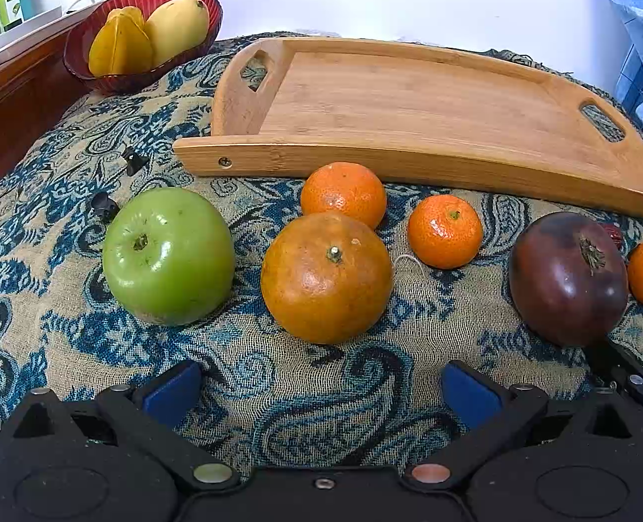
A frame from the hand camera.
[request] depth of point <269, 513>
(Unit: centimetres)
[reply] 4.9 centimetres
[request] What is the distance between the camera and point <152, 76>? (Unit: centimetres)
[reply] 35.3 centimetres
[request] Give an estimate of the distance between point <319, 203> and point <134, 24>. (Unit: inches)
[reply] 12.7 inches
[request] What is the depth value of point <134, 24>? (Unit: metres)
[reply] 0.296 metres
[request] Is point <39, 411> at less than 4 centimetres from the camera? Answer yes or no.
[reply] no
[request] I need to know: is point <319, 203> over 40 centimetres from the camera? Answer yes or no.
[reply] no
